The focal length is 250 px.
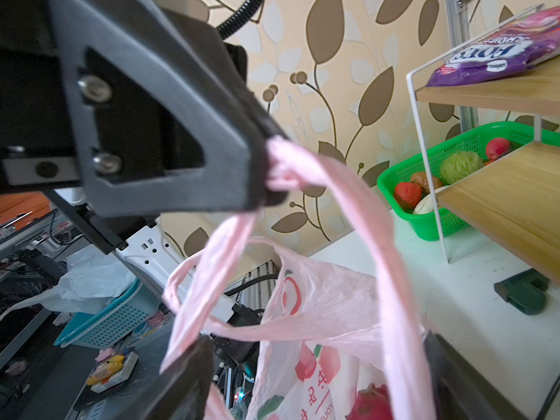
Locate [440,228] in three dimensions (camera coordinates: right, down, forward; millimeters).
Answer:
(302, 32, 423)

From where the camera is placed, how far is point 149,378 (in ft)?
2.162

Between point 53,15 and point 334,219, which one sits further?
point 334,219

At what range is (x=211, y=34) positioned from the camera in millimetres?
93

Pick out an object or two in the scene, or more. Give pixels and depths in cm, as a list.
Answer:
- wooden shelf (554, 238): 23.8 cm

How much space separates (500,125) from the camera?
573 mm

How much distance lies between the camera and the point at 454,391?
0.187 ft

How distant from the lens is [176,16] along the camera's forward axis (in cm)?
8.7

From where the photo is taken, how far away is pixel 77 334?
2.684 ft

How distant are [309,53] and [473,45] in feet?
1.299

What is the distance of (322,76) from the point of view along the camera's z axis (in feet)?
2.013

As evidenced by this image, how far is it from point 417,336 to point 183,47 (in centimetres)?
10.0

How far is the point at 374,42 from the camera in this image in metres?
0.593

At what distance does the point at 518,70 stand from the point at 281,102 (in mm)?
500

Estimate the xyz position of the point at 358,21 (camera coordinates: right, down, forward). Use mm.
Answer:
(191, -427, 574)

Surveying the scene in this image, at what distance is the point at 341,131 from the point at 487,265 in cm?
45.2

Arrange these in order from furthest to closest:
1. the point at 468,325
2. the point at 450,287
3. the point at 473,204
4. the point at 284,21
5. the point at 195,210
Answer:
1. the point at 284,21
2. the point at 450,287
3. the point at 468,325
4. the point at 473,204
5. the point at 195,210
